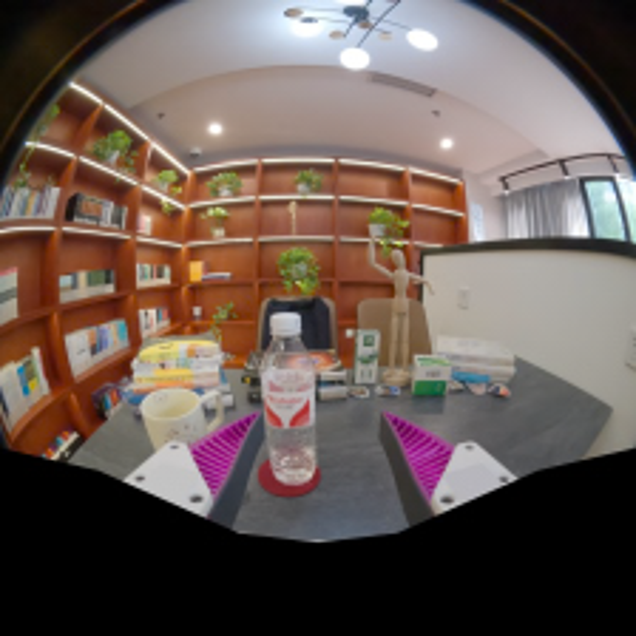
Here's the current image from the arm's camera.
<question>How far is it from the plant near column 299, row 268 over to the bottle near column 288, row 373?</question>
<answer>217.6 centimeters.</answer>
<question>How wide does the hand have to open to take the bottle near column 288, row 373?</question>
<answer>5.0 centimeters.</answer>
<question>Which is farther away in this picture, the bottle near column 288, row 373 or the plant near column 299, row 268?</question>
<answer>The plant.</answer>
